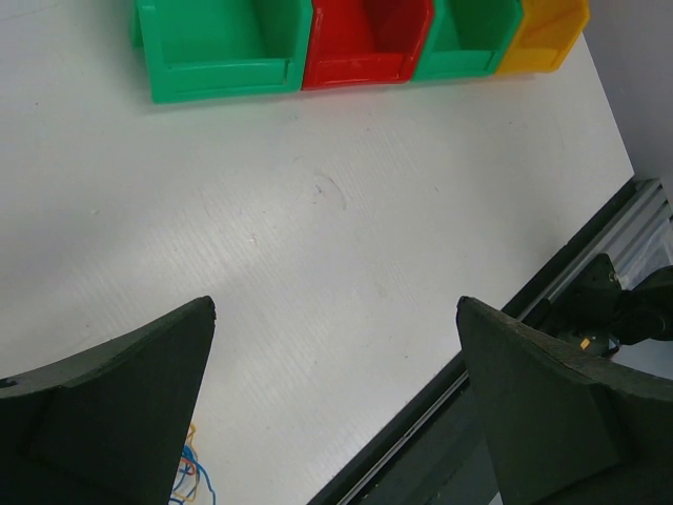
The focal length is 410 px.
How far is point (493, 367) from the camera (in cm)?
11.4
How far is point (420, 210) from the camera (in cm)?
44.0
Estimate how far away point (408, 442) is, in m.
0.423
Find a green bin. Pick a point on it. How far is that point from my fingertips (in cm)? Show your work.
Where the fingertips would meet: at (334, 306), depth: about 14.9 cm
Green bin: at (208, 47), depth: about 34.0 cm
Ahead = object depth - fingertip depth = 34.0 - 14.9 = 19.1 cm
Right of the fingertips: about -10.7 cm
Down from the fingertips: about -19.3 cm
Total distance = sqrt(ahead^2 + right^2 + down^2) = sqrt(19.1^2 + (-10.7)^2 + (-19.3)^2) = 29.2 cm
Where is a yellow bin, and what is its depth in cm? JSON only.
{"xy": [552, 25], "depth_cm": 49.0}
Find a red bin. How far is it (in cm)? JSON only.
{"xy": [365, 41], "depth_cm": 41.1}
